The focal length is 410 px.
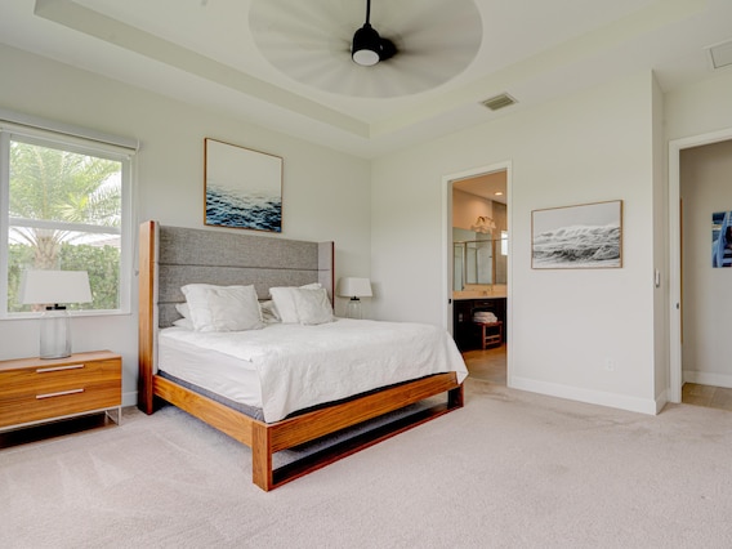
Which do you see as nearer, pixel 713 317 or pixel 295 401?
pixel 295 401

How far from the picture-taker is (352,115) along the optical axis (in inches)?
184

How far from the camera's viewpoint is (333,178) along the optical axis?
5275mm

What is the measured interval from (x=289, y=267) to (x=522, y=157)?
2711mm

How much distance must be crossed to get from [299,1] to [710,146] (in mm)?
4655

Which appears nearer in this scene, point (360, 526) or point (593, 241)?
point (360, 526)

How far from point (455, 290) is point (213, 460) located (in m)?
4.66

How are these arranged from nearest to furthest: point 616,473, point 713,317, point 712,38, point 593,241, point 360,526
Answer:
point 360,526, point 616,473, point 712,38, point 593,241, point 713,317

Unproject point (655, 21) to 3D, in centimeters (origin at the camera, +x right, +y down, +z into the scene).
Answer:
(199, -174, 281)

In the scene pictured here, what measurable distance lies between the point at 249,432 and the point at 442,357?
1.71m

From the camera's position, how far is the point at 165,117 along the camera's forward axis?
151 inches

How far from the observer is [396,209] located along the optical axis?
540 centimetres

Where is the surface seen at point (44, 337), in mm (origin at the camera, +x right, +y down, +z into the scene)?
(-2268, 441, 2946)

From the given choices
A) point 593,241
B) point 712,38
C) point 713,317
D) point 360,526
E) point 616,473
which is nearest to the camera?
point 360,526

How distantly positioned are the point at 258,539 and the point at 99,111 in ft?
11.4

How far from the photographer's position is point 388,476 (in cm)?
226

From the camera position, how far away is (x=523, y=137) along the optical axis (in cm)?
414

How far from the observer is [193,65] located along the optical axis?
3.44 m

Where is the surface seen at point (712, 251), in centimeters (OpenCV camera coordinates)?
(363, -24, 428)

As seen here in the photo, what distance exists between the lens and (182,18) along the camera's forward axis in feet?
9.86

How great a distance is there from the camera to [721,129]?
3.41 m

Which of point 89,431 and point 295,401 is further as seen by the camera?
point 89,431

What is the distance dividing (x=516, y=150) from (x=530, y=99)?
1.62ft
